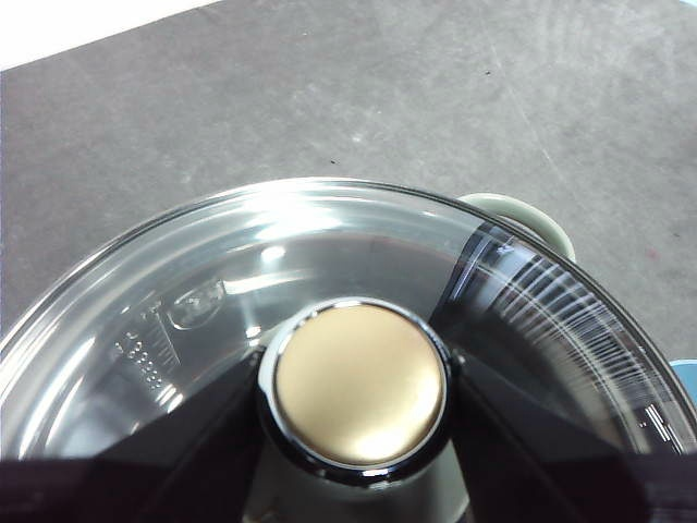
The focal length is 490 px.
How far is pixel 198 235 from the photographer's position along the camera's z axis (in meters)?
0.192

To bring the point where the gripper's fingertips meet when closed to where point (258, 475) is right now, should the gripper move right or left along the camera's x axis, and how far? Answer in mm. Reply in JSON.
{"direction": "left", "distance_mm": 22}

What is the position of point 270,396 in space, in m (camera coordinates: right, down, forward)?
(-0.017, 0.027, 0.100)

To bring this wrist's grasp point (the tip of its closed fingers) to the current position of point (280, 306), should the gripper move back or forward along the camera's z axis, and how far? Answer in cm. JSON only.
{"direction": "forward", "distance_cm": 6.7}

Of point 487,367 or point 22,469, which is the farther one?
point 487,367

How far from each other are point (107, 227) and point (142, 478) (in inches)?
13.62

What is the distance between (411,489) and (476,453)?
0.056ft

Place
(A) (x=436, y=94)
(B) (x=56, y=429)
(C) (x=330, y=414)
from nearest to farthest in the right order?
(C) (x=330, y=414)
(B) (x=56, y=429)
(A) (x=436, y=94)

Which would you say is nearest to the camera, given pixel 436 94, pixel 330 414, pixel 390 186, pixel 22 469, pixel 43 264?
pixel 22 469

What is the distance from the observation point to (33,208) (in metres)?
0.382

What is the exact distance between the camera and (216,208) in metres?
0.196

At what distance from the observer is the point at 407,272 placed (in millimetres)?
203

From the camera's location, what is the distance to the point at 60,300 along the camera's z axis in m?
0.175

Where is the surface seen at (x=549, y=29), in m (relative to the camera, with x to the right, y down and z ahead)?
(0.231, -0.279, 0.596)

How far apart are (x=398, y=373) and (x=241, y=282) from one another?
0.109 meters

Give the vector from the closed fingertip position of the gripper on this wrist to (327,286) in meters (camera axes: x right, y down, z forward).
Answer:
(-0.012, -0.017, 0.071)

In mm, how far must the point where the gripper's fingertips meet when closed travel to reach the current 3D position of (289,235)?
83

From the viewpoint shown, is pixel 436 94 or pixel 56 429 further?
pixel 436 94

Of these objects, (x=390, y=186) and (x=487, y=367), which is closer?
(x=487, y=367)

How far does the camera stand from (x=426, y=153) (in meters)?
0.451

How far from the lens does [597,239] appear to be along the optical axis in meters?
0.403

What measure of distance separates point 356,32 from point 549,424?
557mm

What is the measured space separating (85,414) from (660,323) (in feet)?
1.197

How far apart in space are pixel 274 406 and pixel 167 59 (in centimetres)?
50.4

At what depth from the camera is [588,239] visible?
0.402 m

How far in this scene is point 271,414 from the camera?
0.322 feet

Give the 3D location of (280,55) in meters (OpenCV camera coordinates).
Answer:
(-0.081, -0.220, 0.526)
